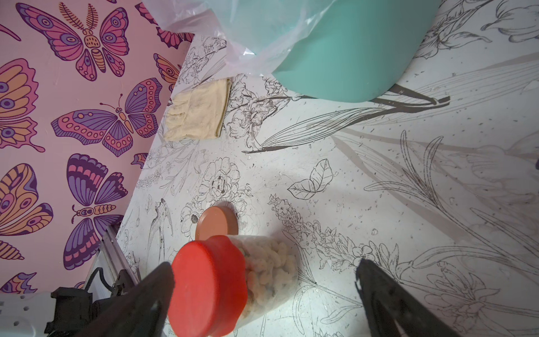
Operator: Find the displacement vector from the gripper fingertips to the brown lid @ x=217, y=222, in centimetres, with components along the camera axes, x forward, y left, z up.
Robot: [21.0, 7.6, -3.6]
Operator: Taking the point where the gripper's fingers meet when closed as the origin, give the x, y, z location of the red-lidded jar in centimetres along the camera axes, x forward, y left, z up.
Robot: [5.1, 2.4, -2.7]
